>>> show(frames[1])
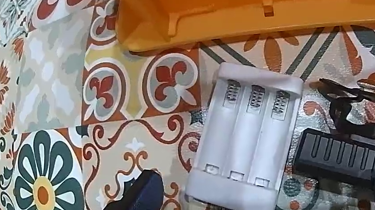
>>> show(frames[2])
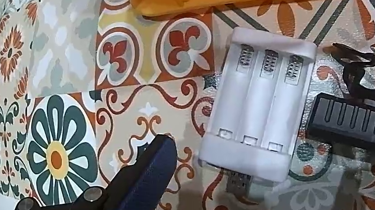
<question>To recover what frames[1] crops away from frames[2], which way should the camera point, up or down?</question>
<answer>down</answer>
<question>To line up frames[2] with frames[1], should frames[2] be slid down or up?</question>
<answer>down</answer>
